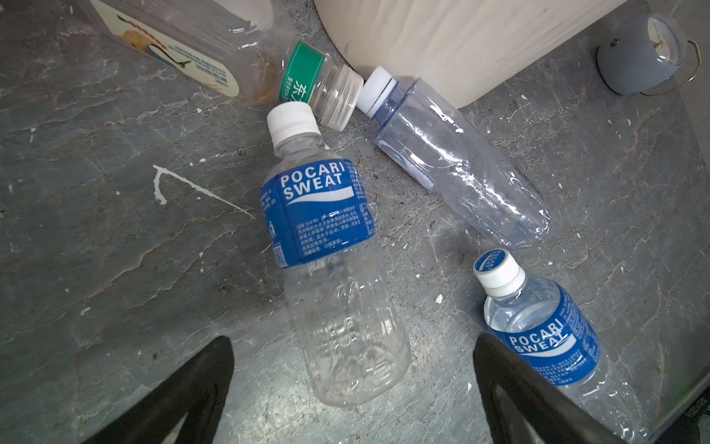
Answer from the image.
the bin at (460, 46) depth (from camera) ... 16.3 cm
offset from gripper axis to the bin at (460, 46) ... right by 7.1 cm, then up by 10.4 cm
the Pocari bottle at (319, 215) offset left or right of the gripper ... left by 1.7 cm
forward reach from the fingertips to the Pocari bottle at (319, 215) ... 5.3 cm
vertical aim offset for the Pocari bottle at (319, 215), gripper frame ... up by 2.8 cm
